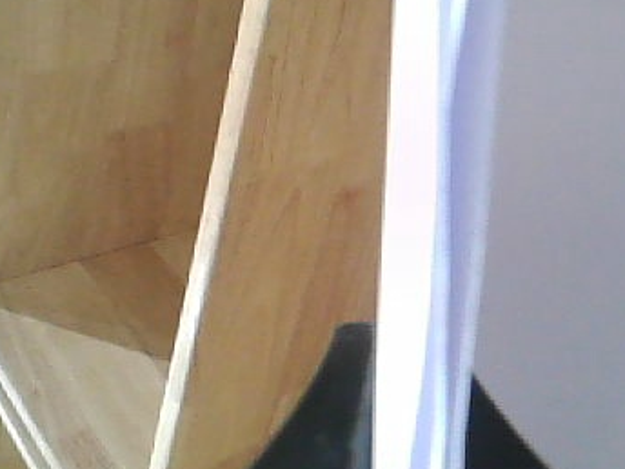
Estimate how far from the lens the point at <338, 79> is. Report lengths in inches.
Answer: 15.5in
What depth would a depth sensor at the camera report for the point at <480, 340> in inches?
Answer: 13.5in
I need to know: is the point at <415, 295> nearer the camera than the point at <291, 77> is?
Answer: yep
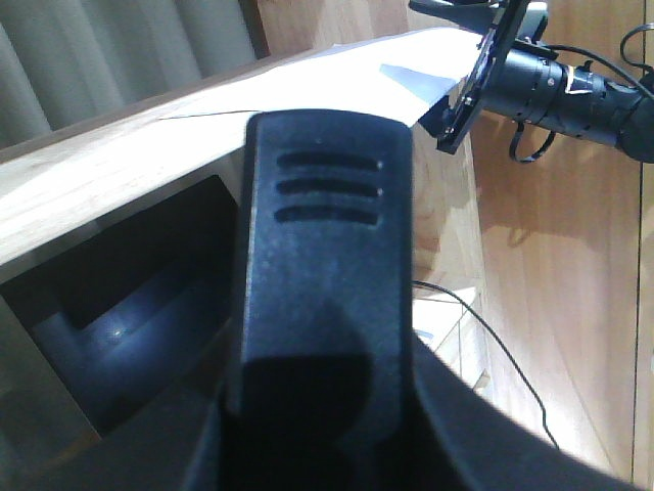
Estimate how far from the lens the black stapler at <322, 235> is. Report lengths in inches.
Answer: 3.5in
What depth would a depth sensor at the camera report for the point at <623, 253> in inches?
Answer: 25.9in
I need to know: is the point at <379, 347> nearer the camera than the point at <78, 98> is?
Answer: yep
